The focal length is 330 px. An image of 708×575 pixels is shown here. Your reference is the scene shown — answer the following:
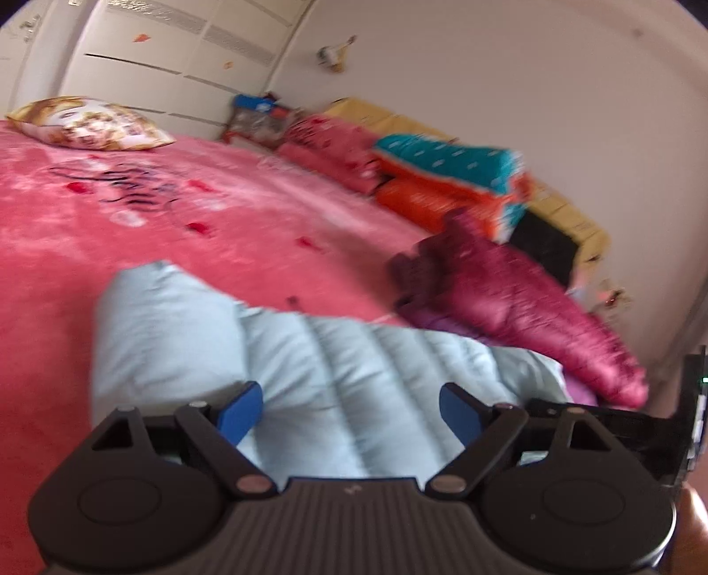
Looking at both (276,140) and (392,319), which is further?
(276,140)

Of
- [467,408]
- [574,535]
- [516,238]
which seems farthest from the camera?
[516,238]

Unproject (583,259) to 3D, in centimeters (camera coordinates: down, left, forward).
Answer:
(-26.0, -116.0, 135.1)

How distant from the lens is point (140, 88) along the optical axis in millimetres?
1326

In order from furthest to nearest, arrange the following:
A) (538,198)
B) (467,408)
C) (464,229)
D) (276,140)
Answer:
(276,140) → (538,198) → (464,229) → (467,408)

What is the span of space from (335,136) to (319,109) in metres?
0.772

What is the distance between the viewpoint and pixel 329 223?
692 mm

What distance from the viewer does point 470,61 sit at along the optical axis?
148.1cm

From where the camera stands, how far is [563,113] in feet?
4.351

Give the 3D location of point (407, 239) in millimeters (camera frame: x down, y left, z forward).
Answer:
(-208, -164, 946)

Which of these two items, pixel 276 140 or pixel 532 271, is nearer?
pixel 532 271

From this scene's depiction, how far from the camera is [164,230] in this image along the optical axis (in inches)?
13.00

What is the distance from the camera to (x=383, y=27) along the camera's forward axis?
1.628 metres

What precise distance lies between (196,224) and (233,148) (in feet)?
3.496

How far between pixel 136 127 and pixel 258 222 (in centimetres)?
42.6

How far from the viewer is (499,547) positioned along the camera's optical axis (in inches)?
1.65

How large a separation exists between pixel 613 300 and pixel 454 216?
154.1cm

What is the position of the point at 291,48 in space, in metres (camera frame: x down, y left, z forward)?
(-2.010, 0.456, 1.917)

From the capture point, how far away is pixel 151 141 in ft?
1.957

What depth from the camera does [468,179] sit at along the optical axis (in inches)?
42.96

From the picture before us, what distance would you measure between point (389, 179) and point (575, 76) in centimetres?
138.7

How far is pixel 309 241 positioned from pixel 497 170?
858 mm

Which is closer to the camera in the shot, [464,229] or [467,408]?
[467,408]
